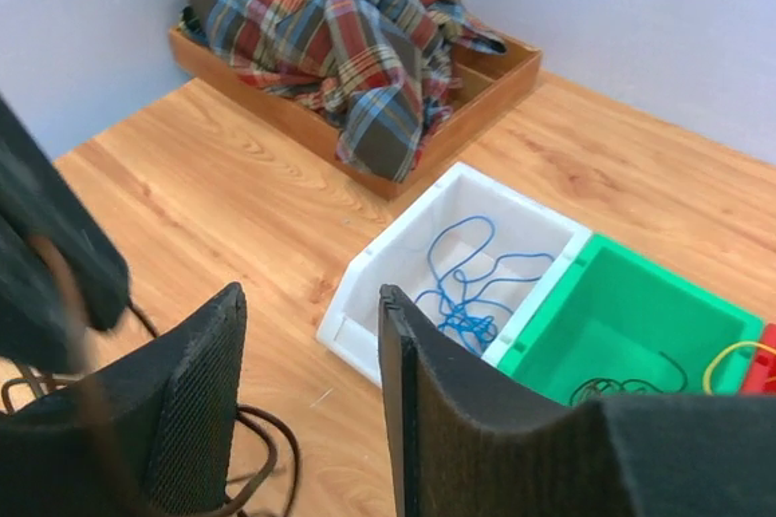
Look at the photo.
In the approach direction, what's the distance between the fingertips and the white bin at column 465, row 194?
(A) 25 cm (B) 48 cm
A
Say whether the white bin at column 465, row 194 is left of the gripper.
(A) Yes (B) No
B
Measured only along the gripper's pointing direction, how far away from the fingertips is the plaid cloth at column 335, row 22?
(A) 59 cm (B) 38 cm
B
